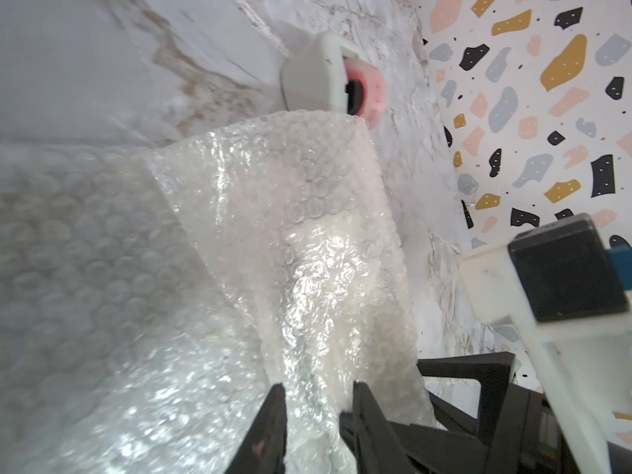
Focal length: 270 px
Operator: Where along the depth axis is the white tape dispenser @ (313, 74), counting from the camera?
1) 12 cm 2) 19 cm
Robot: 2
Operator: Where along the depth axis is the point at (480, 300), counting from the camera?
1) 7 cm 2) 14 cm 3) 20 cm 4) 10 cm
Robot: 4
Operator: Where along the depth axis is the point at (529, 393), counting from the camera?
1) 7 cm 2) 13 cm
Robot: 2
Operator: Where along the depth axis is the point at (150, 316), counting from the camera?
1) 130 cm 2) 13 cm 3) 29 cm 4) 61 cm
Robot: 2
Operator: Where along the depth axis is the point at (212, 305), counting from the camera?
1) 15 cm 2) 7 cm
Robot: 1
